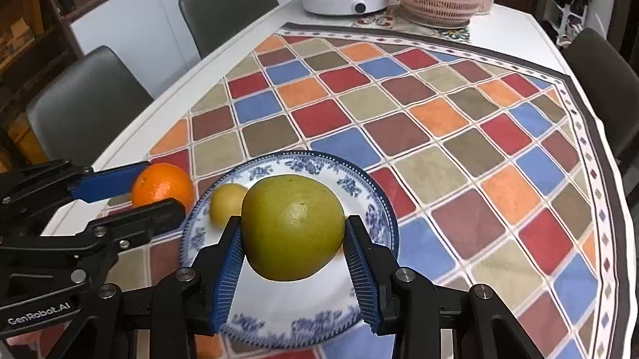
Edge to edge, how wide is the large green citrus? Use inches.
1.7
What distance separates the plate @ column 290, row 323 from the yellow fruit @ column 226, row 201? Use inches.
5.0
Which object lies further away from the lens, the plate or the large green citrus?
plate
